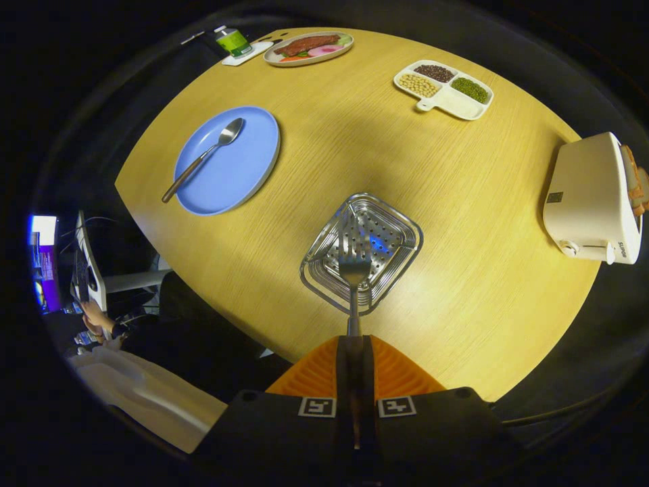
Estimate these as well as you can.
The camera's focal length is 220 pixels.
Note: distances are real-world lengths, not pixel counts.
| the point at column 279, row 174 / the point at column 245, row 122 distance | 145 mm |
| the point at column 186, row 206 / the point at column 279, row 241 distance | 183 mm |
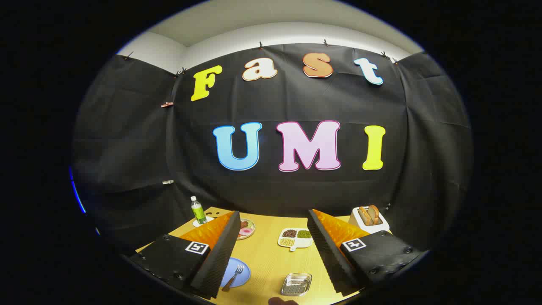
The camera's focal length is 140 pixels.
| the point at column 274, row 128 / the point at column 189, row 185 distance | 854 mm |
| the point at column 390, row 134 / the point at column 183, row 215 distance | 1766 mm |
